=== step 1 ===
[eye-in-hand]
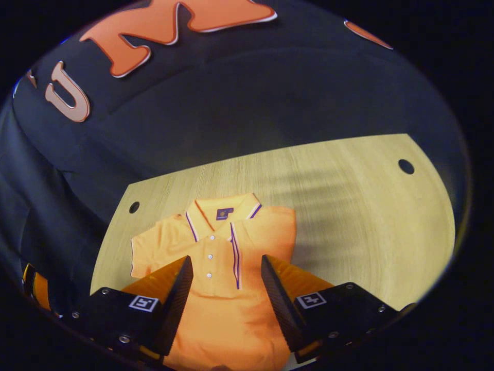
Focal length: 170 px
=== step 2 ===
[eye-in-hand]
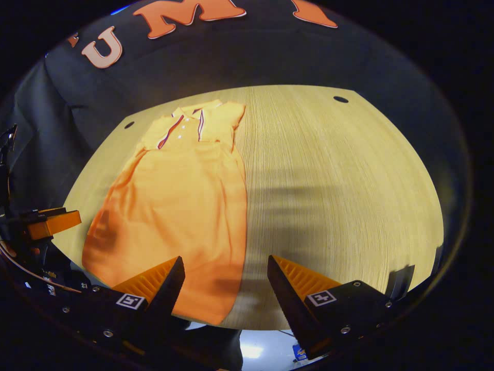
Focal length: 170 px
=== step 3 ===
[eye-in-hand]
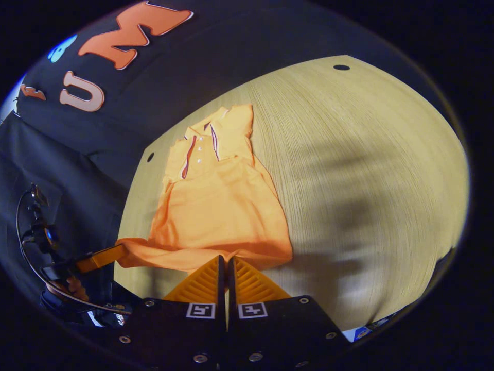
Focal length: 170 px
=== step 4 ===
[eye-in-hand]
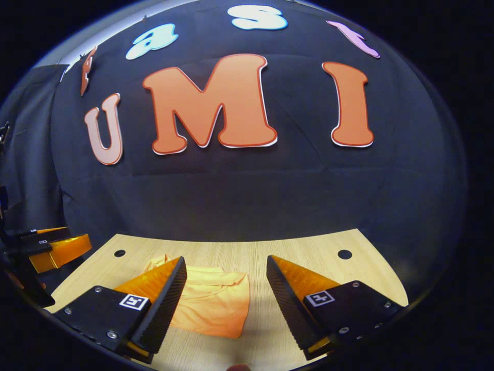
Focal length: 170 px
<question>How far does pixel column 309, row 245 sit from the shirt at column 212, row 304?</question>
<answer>37.3 cm</answer>
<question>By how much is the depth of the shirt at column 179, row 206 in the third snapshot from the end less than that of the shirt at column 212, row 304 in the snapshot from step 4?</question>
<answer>5.3 cm</answer>
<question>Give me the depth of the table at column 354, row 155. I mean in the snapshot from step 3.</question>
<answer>18.4 cm</answer>
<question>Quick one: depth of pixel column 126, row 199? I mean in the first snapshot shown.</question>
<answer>51.5 cm</answer>
